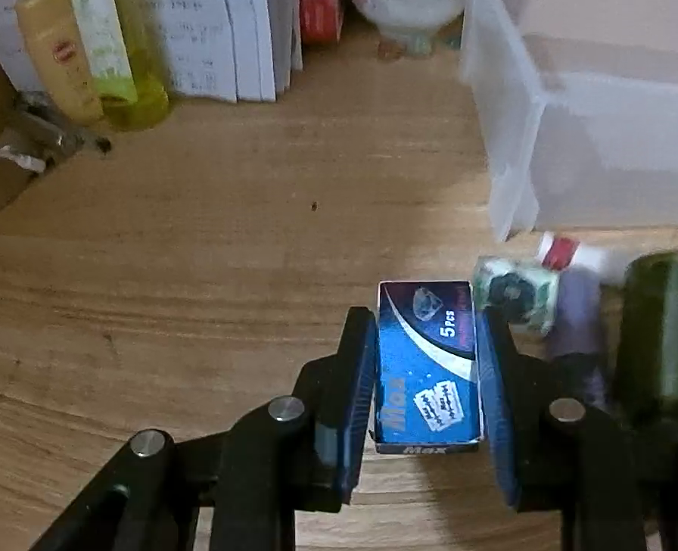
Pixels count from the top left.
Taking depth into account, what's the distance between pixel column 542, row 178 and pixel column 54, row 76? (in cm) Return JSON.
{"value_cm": 28.6}
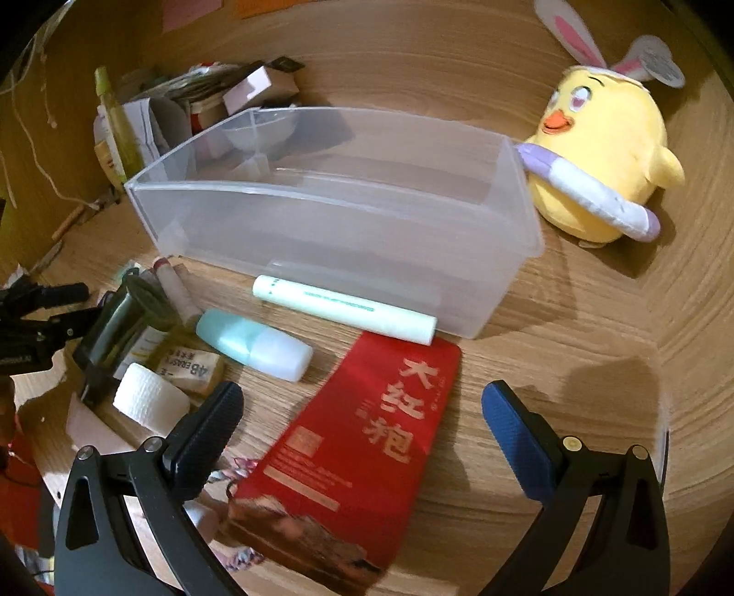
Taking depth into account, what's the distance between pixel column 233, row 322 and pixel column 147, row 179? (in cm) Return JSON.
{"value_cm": 13.9}
